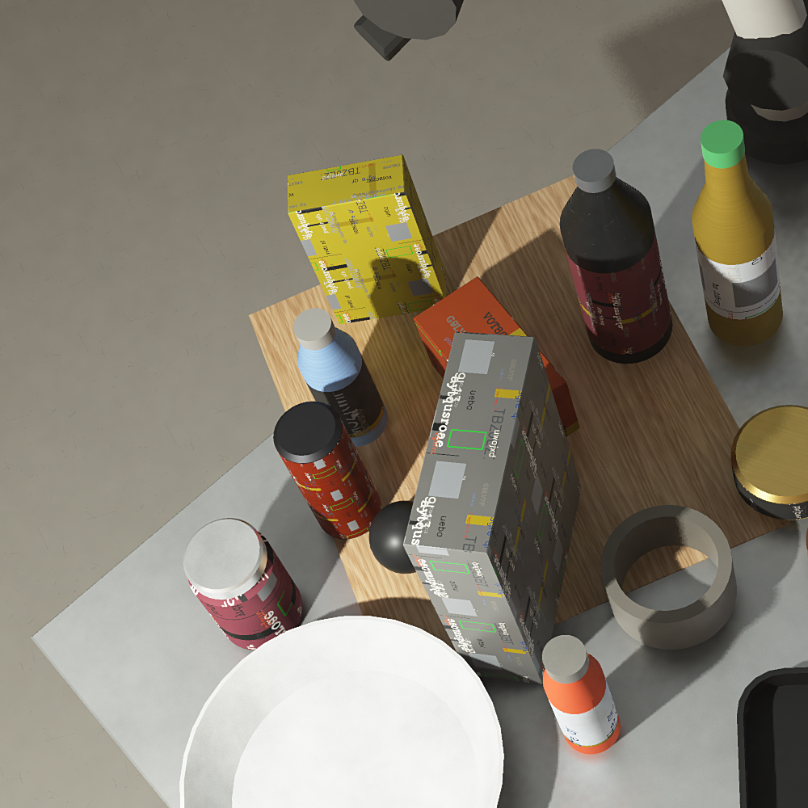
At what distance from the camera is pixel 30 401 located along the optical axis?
105.26 inches

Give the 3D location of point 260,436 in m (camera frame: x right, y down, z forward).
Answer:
(-0.195, 0.044, 2.554)

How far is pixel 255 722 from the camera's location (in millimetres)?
1425

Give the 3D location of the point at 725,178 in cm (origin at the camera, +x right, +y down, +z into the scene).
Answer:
(23.0, -16.2, 134.6)

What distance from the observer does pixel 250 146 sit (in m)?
2.825

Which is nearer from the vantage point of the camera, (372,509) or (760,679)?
(760,679)

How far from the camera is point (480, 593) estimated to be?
1272 mm

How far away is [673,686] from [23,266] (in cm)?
167.3

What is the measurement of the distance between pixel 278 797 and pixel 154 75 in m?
1.773

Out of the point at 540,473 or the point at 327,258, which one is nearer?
the point at 540,473

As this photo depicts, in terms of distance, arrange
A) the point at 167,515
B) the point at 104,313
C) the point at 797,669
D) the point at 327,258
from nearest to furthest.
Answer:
the point at 797,669, the point at 327,258, the point at 167,515, the point at 104,313

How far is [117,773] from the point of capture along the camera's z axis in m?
2.345

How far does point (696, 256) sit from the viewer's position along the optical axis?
1.562m

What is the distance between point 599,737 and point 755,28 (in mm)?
567

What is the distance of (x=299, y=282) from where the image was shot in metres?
2.674

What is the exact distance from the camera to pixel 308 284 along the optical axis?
8.756 ft

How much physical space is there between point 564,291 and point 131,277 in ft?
4.244
